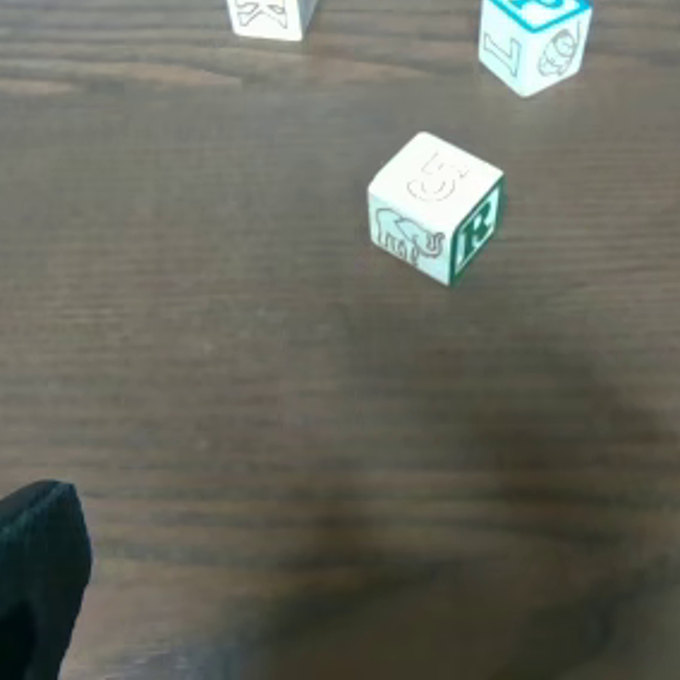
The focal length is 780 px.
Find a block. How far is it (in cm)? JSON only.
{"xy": [439, 190], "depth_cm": 22.9}
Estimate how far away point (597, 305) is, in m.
0.242
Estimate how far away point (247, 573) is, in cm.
19.3
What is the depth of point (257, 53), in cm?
30.7
